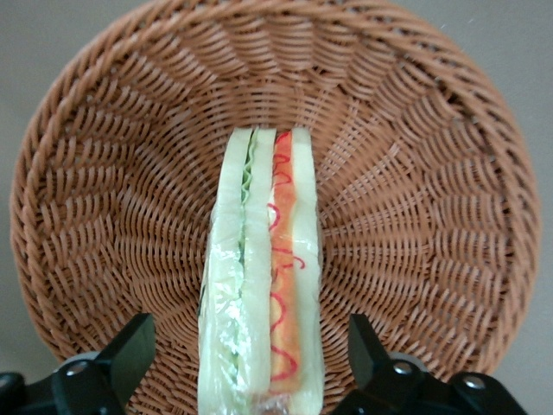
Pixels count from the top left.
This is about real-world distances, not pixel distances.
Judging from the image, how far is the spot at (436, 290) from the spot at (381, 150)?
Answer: Approximately 10.1 cm.
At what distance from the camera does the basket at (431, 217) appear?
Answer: Maybe 21.8 cm.
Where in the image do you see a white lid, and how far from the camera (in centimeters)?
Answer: I can't answer that: there isn't a white lid in the photo.
